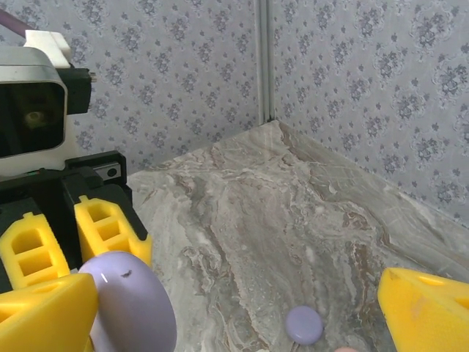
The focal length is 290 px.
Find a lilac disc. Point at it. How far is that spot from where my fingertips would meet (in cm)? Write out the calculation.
Where the fingertips would meet: pixel (238, 284), depth: about 9.3 cm
Lilac disc: pixel (303, 325), depth: about 37.6 cm
Forward = object depth - fingertip depth = 37.6 - 9.3 = 28.3 cm
Right of the fingertips: about 8.9 cm
Down from the fingertips: about 16.2 cm
Distance = sqrt(forward^2 + right^2 + down^2) = sqrt(28.3^2 + 8.9^2 + 16.2^2) = 33.8 cm
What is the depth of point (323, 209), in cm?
56.8
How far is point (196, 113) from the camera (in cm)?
81.5
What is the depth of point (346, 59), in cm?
60.8
